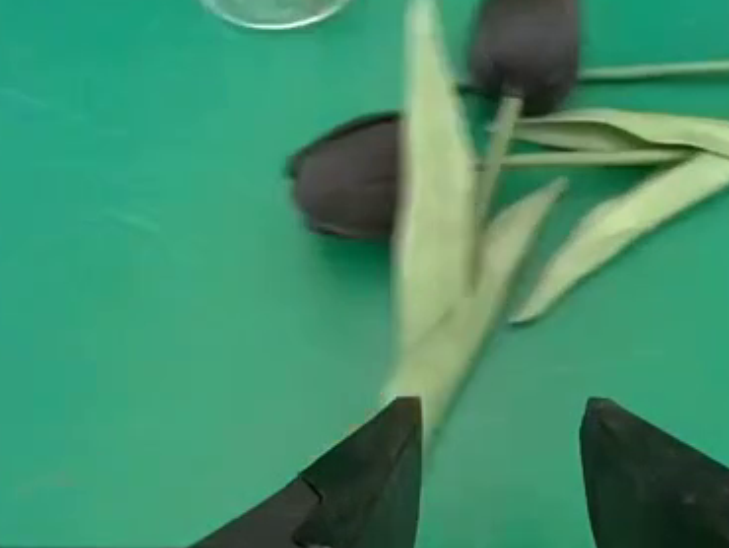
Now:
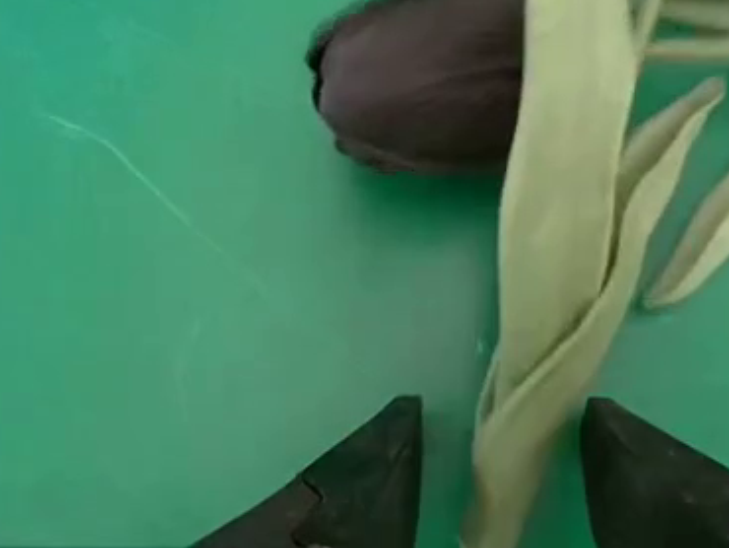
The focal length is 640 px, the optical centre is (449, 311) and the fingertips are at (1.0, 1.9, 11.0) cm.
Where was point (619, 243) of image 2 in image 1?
[482, 270]
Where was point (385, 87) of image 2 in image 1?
[331, 185]
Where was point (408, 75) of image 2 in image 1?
[346, 177]
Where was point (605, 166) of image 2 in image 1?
[460, 223]
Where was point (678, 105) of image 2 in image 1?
[536, 193]
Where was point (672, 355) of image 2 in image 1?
[535, 356]
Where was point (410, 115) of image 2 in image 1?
[348, 201]
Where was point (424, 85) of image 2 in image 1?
[356, 183]
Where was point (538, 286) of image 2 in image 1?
[421, 294]
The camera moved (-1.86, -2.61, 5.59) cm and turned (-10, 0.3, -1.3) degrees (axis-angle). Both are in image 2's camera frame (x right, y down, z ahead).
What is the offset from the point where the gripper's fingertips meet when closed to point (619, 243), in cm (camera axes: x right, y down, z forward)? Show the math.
Same point in image 1: (482, 270)
Lens distortion: small
Corrected for the turn = (482, 270) rotated by (10, -0.3, 1.3) degrees = (482, 156)
Parallax in x = 482 - 619 = -137 px
Pixels from centre = 482 - 449 = 33 px
Depth = (focal length × move right - pixels from centre × move ahead) / parallax = (640 × (-1.86) - 33 × 5.59) / (-137) = (-1190.4 - 184.47) / (-137) = -1374.87 / (-137) = 10.0 cm
Right of the camera = (x - centre x) × depth / focal length = (619 - 449) × 10.0 / 640 = 2.7 cm
Down from the camera = (y - centre y) × depth / focal length = (243 - 311) × 10.0 / 640 = -1.1 cm
Offset = (right, down, depth) - fingertips = (2.7, -1.1, 10.0) - (1.0, 1.9, 11.0) = (1.7, -3.0, -1.0) cm
If I closed now, would that point be between the fingertips? no
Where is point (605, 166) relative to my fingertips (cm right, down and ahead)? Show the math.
Same point in image 1: (460, 223)
Lens distortion: small
Corrected for the turn = (460, 223) rotated by (10, -0.3, 1.3) degrees = (460, 105)
Parallax in x = 460 - 605 = -145 px
Pixels from centre = 460 - 449 = 11 px
Depth = (focal length × move right - pixels from centre × move ahead) / parallax = (640 × (-1.86) - 11 × 5.59) / (-145) = (-1190.4 - 61.49) / (-145) = -1251.89 / (-145) = 8.6 cm
Right of the camera = (x - centre x) × depth / focal length = (605 - 449) × 8.6 / 640 = 2.1 cm
Down from the camera = (y - centre y) × depth / focal length = (166 - 311) × 8.6 / 640 = -1.9 cm
Offset = (right, down, depth) - fingertips = (2.1, -1.9, 8.6) - (1.0, 1.9, 11.0) = (1.1, -3.8, -2.4) cm
If I closed now, would that point be between the fingertips? no
